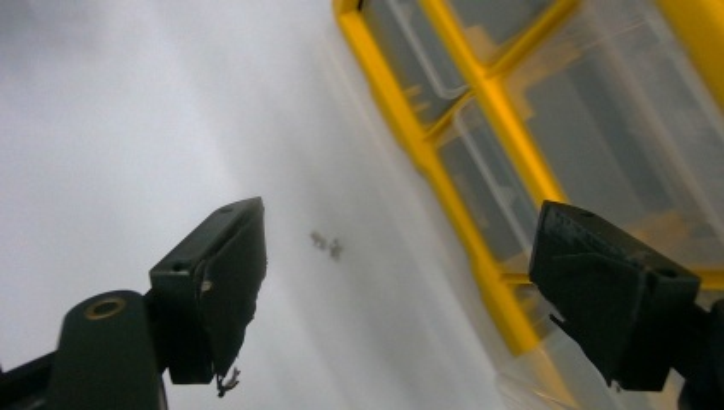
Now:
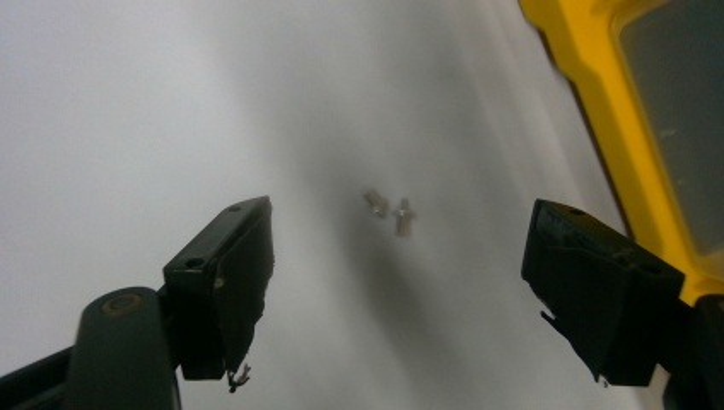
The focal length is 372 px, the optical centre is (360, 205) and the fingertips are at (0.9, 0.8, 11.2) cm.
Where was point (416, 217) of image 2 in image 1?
[343, 249]
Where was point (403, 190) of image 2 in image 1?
[335, 233]
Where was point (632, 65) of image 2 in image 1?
[444, 166]
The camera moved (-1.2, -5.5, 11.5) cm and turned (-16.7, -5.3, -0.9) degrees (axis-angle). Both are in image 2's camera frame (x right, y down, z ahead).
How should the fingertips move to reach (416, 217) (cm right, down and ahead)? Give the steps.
Same point in image 1: (343, 249)
Lens distortion: small
Without the rotation = (343, 249) rotated by (16.7, 5.3, 0.9) degrees = (378, 140)
Parallax in y = 140 - 217 = -77 px
Pixels from centre = 140 - 205 = -65 px
Depth = (focal length × move down - pixels from centre × move ahead) / parallax = (372 × (-5.5) - (-65) × 11.5) / (-77) = (-2046 - (-747.5)) / (-77) = -1298.5 / (-77) = 16.9 cm
Right of the camera = (x - centre x) × depth / focal length = (416 - 360) × 16.9 / 372 = 2.5 cm
Down from the camera = (y - centre y) × depth / focal length = (217 - 205) × 16.9 / 372 = 0.5 cm
From the fingertips = (right, down, depth) - fingertips = (2.5, 0.5, 16.9) - (0.9, 0.8, 11.2) = (1.6, -0.3, 5.7) cm
Would the fingertips close on that exact spot? no
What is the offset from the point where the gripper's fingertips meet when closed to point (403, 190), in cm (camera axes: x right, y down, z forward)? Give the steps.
Same point in image 1: (335, 233)
Lens distortion: small
Without the rotation = (335, 233) rotated by (16.7, 5.3, 0.9) degrees = (370, 123)
Parallax in y = 123 - 190 = -67 px
Pixels from centre = 123 - 205 = -82 px
Depth = (focal length × move down - pixels from centre × move ahead) / parallax = (372 × (-5.5) - (-82) × 11.5) / (-67) = (-2046 - (-943)) / (-67) = -1103 / (-67) = 16.5 cm
Right of the camera = (x - centre x) × depth / focal length = (403 - 360) × 16.5 / 372 = 1.9 cm
Down from the camera = (y - centre y) × depth / focal length = (190 - 205) × 16.5 / 372 = -0.7 cm
From the fingertips = (right, down, depth) - fingertips = (1.9, -0.7, 16.5) - (0.9, 0.8, 11.2) = (1.0, -1.5, 5.3) cm
Would the fingertips close on that exact spot? no
